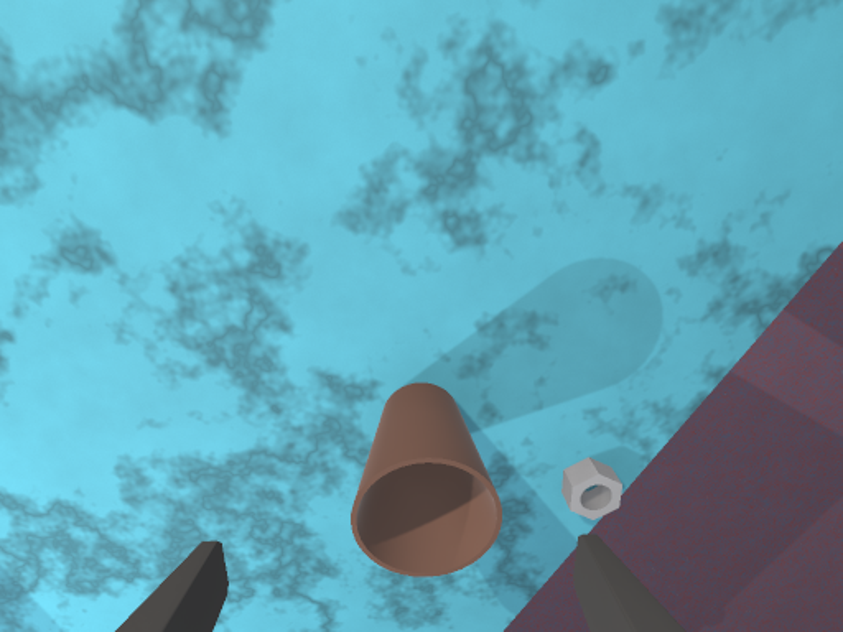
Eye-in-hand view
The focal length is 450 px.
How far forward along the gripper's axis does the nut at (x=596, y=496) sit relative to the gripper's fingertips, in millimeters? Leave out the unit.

205

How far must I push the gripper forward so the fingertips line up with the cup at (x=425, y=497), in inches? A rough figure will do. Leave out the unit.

6

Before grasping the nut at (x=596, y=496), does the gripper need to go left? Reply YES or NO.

NO

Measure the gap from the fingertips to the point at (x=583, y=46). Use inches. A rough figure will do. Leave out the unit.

11

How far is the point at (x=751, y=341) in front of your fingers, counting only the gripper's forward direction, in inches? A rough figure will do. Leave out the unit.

8

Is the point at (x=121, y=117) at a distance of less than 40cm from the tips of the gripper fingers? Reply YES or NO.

YES

